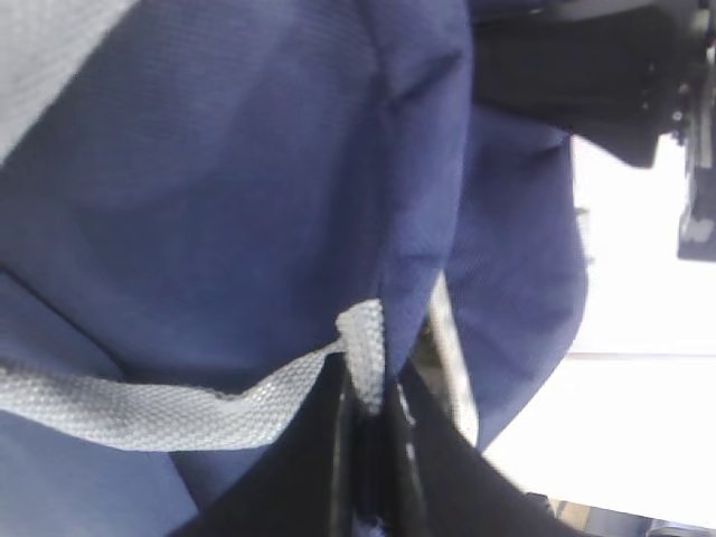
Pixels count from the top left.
Find the depth of point 444,476. Measure in meters. No need to be exact. -> 0.07
Find the depth of point 255,479. Measure in meters. No need to be exact. -> 0.07
Find the depth of point 416,468. Measure in meters. No need to be exact. -> 0.08
Find the depth of point 421,517. Measure in meters. No need to be exact. -> 0.06
